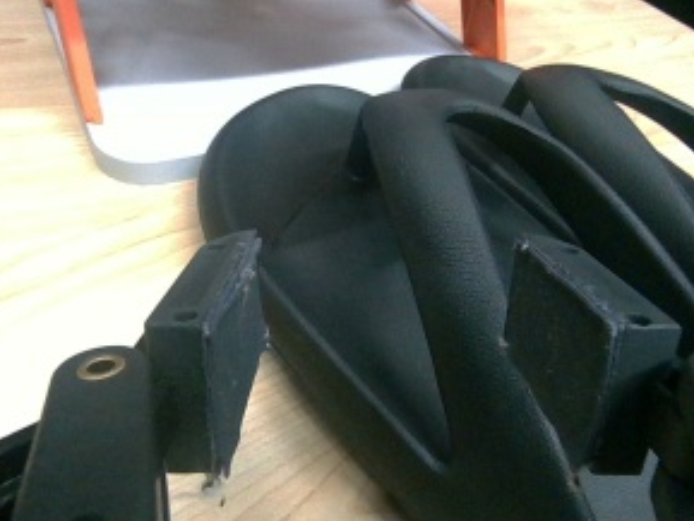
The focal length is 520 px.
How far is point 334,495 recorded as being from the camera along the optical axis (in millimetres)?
149

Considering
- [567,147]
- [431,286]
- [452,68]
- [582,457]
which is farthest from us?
[452,68]

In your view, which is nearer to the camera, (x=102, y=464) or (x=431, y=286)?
(x=102, y=464)

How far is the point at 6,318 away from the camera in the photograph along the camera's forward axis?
16.5 cm

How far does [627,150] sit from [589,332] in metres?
0.12

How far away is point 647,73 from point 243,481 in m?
0.43

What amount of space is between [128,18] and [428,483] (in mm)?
284

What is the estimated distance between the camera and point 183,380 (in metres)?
0.07

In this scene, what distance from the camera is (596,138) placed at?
0.578ft

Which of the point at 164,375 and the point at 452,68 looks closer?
the point at 164,375

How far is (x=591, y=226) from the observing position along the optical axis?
0.17m

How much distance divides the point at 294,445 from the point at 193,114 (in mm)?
159

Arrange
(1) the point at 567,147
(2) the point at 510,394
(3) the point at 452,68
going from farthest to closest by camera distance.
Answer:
(3) the point at 452,68 > (1) the point at 567,147 > (2) the point at 510,394

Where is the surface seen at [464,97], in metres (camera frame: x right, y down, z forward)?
(0.042, -0.058, 0.185)

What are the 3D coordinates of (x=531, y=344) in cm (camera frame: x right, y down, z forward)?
(3.4, 1.5, 9.6)

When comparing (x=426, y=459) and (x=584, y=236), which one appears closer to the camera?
(x=426, y=459)

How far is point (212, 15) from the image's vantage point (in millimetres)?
309

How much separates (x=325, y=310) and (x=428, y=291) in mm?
50

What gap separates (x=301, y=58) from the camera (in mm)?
294

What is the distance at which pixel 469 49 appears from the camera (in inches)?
13.23

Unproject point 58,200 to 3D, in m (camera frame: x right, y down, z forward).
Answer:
(-0.113, -0.024, 0.202)

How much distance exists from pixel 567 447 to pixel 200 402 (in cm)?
5.8

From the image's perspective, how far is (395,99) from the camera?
0.18 metres
